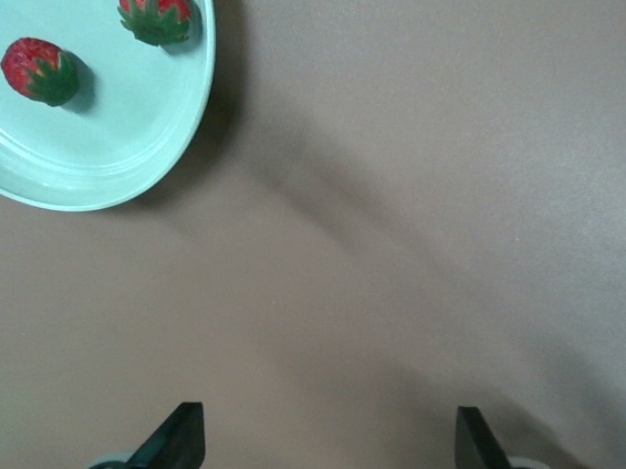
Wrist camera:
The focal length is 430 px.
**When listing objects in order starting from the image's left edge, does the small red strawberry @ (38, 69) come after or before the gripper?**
before

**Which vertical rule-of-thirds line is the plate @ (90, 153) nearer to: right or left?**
left

